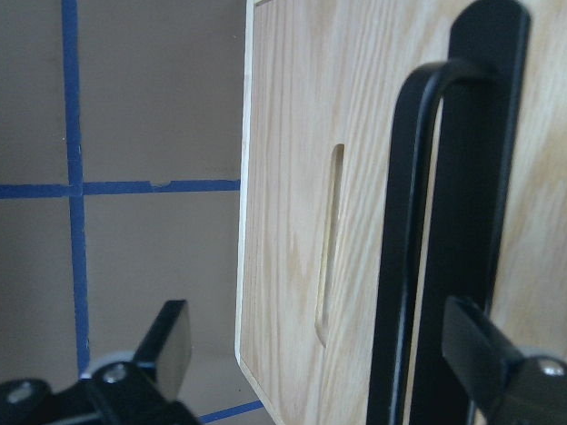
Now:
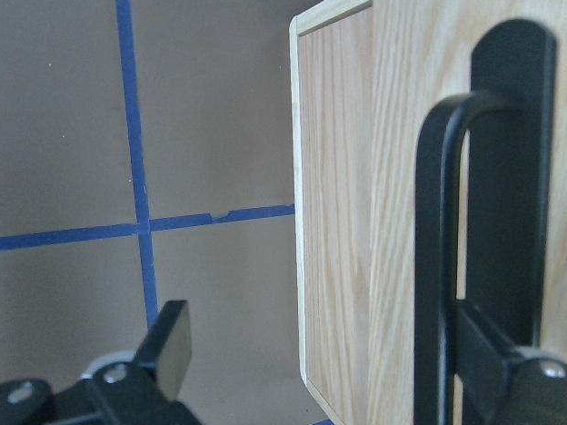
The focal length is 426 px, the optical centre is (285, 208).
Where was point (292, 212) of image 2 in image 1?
[235, 188]
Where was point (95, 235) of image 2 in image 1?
[22, 194]
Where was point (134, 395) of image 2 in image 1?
on the gripper
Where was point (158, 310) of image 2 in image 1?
[87, 278]
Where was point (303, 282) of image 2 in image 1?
[243, 260]
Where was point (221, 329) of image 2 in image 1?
[154, 302]
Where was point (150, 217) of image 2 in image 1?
[83, 180]
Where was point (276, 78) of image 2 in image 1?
[229, 48]
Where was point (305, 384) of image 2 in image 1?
[238, 363]
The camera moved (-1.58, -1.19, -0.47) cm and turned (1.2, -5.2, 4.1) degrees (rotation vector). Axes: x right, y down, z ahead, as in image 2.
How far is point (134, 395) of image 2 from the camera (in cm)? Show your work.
Same point in image 1: it moves with the camera, so can't triangulate
Estimated depth ≈ 9.2 cm
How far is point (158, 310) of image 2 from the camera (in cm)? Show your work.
Same point in image 1: (87, 278)
Lens distortion: small
With the camera's turn undone = (87, 278) rotated by (-1.2, 5.2, -4.1) degrees = (137, 297)
Shift in x = 137 - 158 = -21 px
Pixels from centre = 137 - 285 = -148 px
Depth = (focal length × move right - pixels from centre × move ahead) / shift = (426 × (-1.58) - (-148) × (-0.47)) / (-21) = (-673.08 - 69.56) / (-21) = -742.64 / (-21) = 35.4 cm
